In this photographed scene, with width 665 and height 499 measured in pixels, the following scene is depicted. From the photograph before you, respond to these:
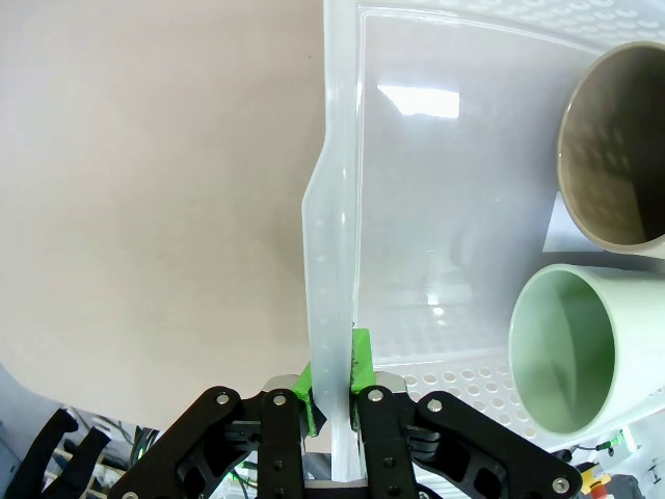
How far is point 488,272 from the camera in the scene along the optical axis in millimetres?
216

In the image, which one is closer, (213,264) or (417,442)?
(417,442)

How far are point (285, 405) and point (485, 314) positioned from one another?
17.4cm

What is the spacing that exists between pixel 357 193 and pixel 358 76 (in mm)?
60

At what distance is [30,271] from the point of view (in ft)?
0.785

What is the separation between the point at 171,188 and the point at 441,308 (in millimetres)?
177

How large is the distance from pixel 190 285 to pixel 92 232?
0.078 metres

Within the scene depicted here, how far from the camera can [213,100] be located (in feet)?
0.571

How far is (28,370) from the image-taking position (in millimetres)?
315

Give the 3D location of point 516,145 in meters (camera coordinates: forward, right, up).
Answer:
(0.177, 0.097, 0.058)

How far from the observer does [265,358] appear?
10.25 inches

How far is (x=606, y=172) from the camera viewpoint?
0.163m

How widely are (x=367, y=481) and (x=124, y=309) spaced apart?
23.6cm

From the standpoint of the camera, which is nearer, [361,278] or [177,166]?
[177,166]

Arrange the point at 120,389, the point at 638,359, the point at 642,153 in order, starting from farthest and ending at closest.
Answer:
the point at 120,389 → the point at 642,153 → the point at 638,359

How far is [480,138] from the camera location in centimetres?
17.7

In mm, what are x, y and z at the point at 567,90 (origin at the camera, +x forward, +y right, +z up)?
(158, 124, 86)

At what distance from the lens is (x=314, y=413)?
0.114m

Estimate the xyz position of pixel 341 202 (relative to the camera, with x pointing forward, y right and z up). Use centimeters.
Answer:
(9.5, 0.2, 1.3)

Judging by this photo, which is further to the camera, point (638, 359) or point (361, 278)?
point (361, 278)

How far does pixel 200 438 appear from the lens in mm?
85

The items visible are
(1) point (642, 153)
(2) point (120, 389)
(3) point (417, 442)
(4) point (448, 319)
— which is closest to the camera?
(3) point (417, 442)

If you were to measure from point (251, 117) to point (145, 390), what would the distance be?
25.9cm
